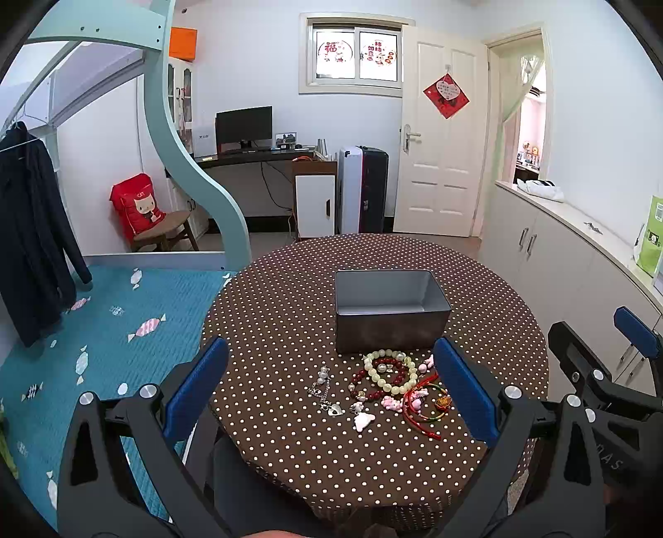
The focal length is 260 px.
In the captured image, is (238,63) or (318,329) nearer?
(318,329)

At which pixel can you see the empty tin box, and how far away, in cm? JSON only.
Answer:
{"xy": [390, 327], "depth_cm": 29.7}

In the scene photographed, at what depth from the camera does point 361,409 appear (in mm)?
244

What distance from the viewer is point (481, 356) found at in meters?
0.298

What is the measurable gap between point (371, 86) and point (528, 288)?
201.2 cm

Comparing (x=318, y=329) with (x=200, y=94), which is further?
(x=200, y=94)

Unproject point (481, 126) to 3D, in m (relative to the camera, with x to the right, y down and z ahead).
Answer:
(1.387, -1.305, 1.799)

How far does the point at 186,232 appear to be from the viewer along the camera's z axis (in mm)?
1713

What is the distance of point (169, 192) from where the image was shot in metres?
1.703

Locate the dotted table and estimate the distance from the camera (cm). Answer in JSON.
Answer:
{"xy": [290, 315], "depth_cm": 38.1}

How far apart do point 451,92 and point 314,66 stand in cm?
124.7

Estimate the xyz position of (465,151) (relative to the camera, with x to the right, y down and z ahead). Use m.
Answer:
(1.226, -1.068, 1.946)

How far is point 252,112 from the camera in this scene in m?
1.819

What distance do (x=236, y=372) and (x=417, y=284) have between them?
0.279 meters

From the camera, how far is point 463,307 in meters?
0.392

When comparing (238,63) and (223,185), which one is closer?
(238,63)

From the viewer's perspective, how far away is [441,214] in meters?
2.281

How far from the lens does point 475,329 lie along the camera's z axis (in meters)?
0.345

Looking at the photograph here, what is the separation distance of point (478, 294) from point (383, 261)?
0.684ft

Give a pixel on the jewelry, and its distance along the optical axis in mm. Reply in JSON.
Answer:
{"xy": [385, 385], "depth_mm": 261}
